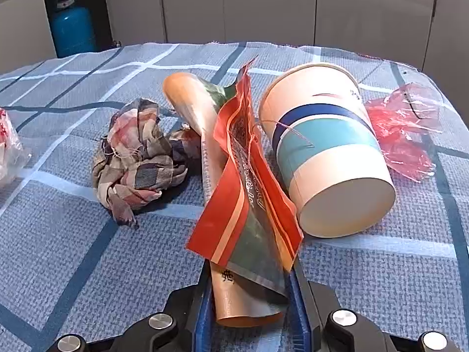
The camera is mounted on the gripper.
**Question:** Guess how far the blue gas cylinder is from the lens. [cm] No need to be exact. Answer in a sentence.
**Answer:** The z-distance from the camera to the blue gas cylinder is 141 centimetres.

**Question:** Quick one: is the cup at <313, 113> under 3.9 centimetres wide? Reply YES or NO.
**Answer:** NO

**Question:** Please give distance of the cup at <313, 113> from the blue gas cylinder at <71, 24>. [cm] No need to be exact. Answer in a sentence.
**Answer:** Going straight from the cup at <313, 113> to the blue gas cylinder at <71, 24> covers 190 centimetres.

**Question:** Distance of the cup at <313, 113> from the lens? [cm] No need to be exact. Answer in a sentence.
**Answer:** The range from the camera to the cup at <313, 113> is 15 centimetres.

